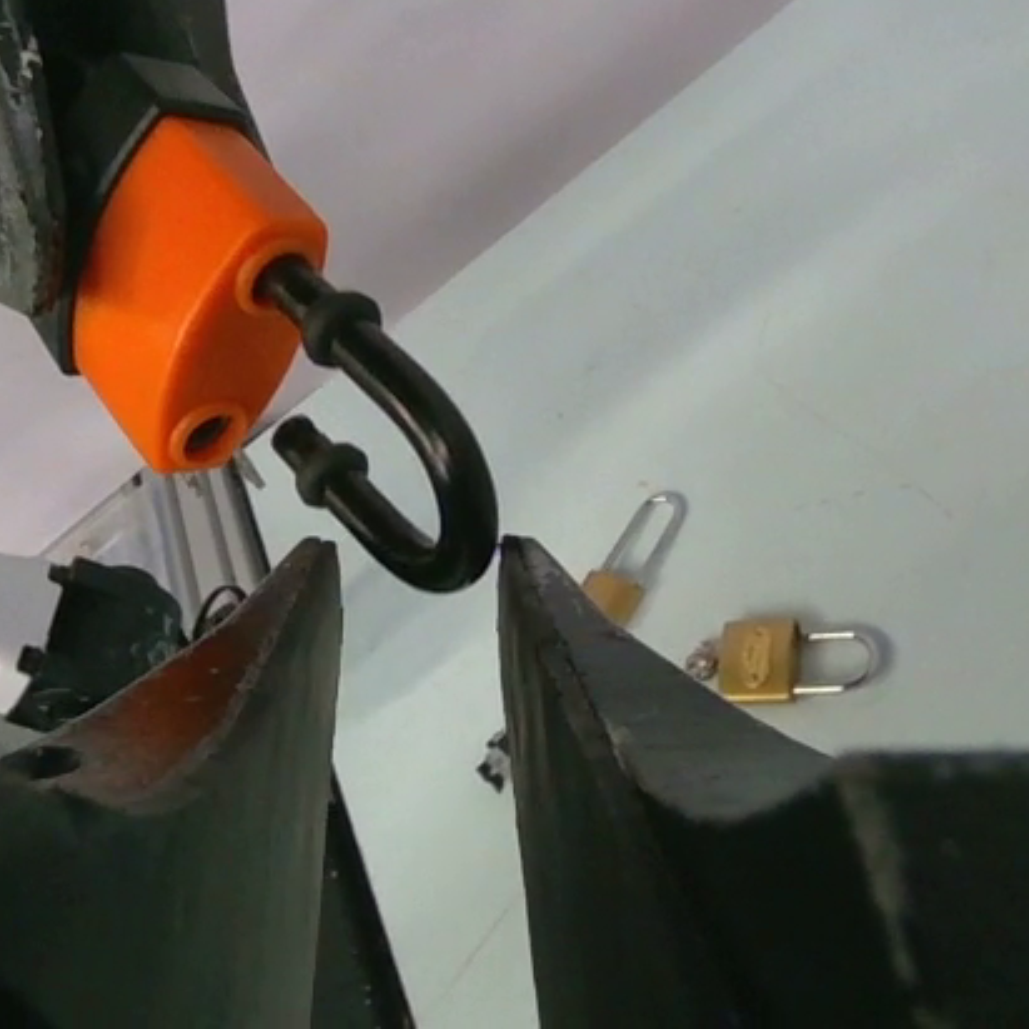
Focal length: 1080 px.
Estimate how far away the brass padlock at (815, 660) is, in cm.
43.2
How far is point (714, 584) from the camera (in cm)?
49.8
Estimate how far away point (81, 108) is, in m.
0.15
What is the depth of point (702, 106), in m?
0.73
